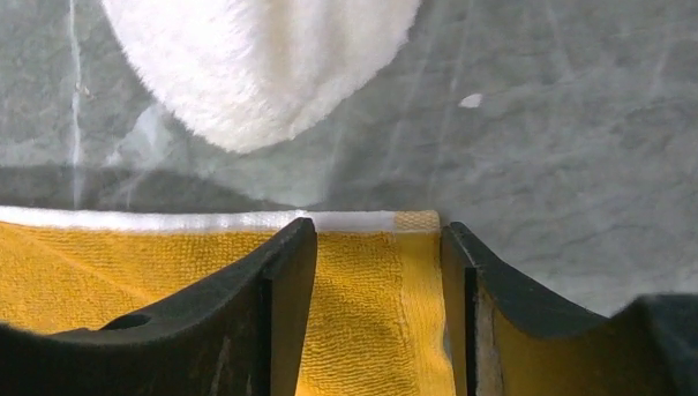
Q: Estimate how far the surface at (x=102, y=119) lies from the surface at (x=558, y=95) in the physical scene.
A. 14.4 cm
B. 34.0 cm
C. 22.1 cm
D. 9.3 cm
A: A
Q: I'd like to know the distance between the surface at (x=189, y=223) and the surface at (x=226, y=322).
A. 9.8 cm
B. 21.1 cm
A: A
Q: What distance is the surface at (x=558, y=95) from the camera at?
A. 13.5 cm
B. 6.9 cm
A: A
